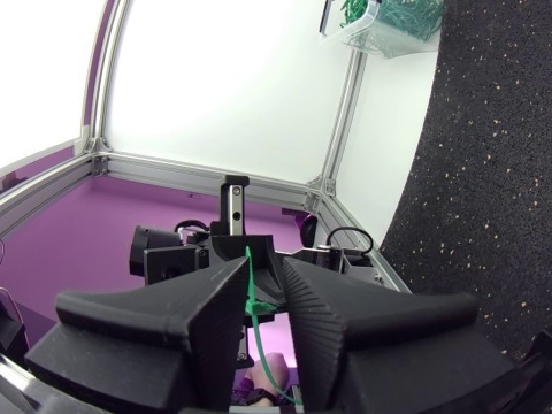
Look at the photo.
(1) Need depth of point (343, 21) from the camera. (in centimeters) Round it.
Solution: 53 cm
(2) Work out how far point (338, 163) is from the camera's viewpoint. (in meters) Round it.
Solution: 0.78 m
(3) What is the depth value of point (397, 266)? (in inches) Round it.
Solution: 17 in
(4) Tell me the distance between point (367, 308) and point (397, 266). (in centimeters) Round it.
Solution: 44 cm
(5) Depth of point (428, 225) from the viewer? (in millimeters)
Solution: 369 mm
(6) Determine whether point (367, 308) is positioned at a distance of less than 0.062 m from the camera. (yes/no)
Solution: yes
